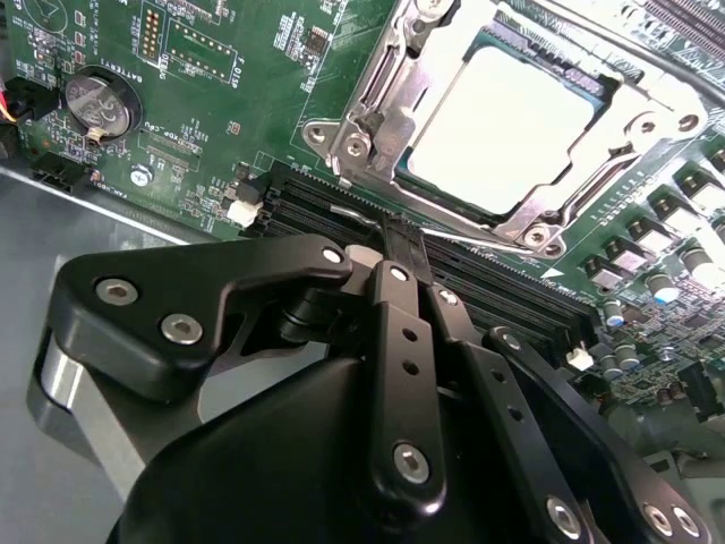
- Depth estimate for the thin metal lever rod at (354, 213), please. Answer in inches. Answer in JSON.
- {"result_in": 6.3}
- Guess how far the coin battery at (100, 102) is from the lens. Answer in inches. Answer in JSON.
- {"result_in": 5.5}
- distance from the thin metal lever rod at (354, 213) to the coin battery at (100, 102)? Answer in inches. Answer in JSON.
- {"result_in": 3.5}
